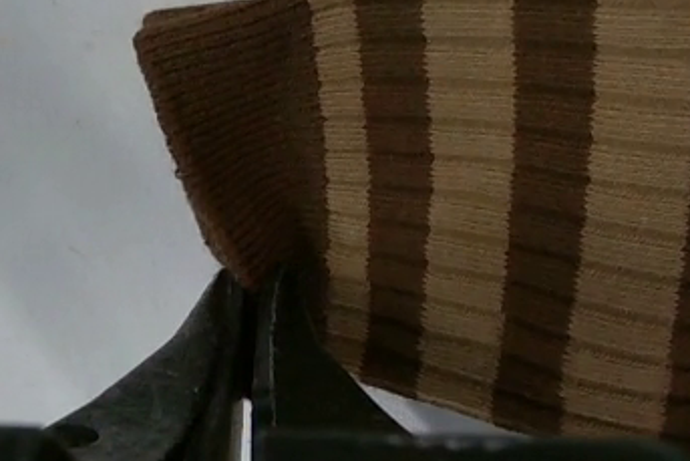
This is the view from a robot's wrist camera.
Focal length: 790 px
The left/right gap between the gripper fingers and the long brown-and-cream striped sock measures 2in to the right.
